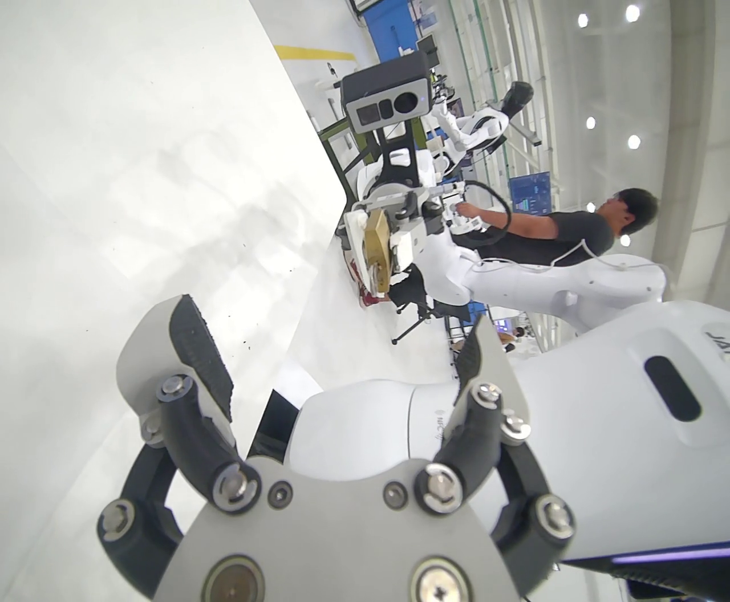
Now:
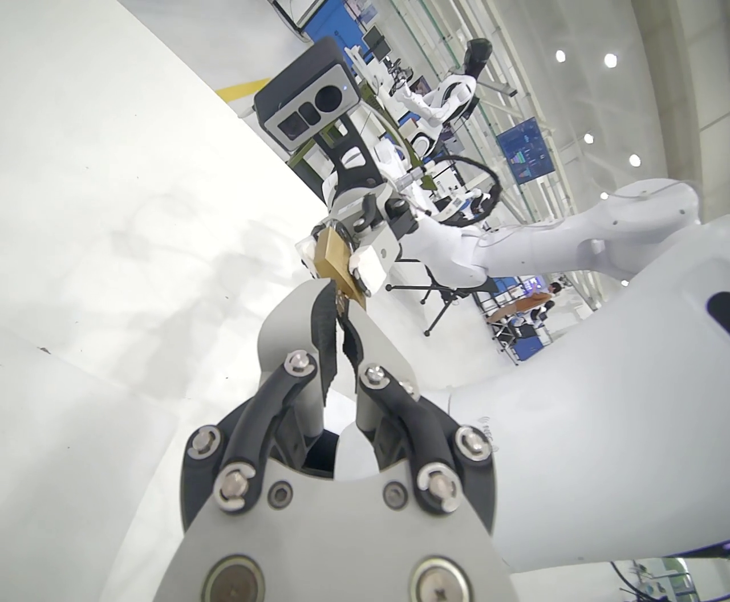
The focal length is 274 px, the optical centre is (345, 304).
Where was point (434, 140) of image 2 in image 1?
[454, 163]
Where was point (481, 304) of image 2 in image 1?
[449, 329]
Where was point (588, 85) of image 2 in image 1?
[606, 158]
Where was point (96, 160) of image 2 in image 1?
[160, 78]
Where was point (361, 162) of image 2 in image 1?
[406, 163]
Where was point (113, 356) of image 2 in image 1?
[140, 264]
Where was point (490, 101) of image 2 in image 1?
[515, 144]
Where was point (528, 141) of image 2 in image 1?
[537, 192]
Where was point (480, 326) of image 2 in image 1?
[443, 350]
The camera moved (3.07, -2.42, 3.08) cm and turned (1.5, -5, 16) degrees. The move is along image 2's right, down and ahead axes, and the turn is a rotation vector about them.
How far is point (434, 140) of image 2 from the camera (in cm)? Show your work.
Same point in image 1: (454, 163)
Lens distortion: small
Corrected for the turn = (454, 163) rotated by (-1.5, 5, -16) degrees = (437, 139)
Disparity in x = 437 − 434 = 3 px, too small to triangulate
Estimated depth ≈ 224.3 cm
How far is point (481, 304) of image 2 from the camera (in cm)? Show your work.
Same point in image 1: (449, 329)
Lens distortion: small
Corrected for the turn = (449, 329) rotated by (-1.5, 5, -16) degrees = (481, 303)
Disparity in y = 303 − 304 = -1 px, too small to triangulate
Estimated depth ≈ 500.3 cm
